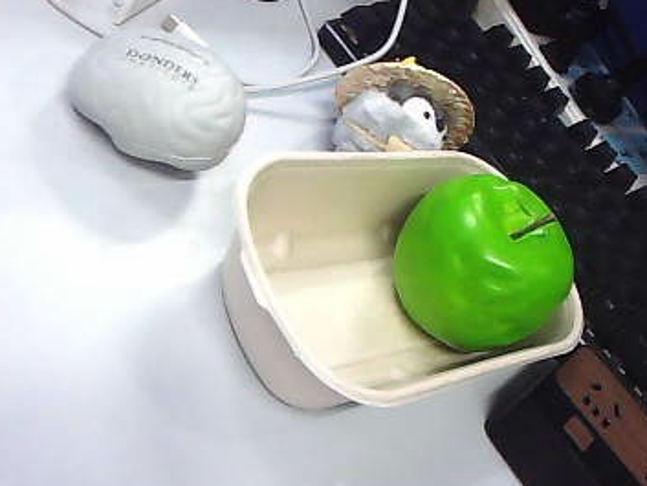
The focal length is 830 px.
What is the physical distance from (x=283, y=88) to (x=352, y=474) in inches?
8.39

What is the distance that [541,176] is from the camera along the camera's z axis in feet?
1.56

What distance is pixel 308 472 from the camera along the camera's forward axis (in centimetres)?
33.2

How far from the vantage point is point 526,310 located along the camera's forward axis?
36.6cm

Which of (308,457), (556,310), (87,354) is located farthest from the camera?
(556,310)

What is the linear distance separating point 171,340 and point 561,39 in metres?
0.39

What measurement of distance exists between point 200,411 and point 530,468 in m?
0.16

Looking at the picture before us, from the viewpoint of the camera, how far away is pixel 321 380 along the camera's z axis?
298 millimetres

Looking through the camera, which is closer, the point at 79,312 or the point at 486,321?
the point at 79,312

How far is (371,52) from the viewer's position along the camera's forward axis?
483 millimetres

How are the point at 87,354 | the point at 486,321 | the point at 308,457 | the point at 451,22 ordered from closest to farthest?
the point at 87,354, the point at 308,457, the point at 486,321, the point at 451,22

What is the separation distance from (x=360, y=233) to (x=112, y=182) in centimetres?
12.3

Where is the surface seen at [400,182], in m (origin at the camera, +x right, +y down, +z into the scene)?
(0.038, -0.030, 0.404)

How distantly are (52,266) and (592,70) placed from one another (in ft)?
1.40

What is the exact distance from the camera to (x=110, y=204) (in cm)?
35.1

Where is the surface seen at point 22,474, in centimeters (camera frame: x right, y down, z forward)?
(-9.4, 7.2, 27.6)

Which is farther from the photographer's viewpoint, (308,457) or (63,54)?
(63,54)

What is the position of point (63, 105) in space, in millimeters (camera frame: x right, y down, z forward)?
(-113, -60, 366)

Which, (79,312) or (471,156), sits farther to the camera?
(471,156)

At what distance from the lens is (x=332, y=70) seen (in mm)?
475

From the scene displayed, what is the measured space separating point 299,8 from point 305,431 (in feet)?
0.91

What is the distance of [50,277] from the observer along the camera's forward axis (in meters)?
0.32

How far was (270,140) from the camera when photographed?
427 mm
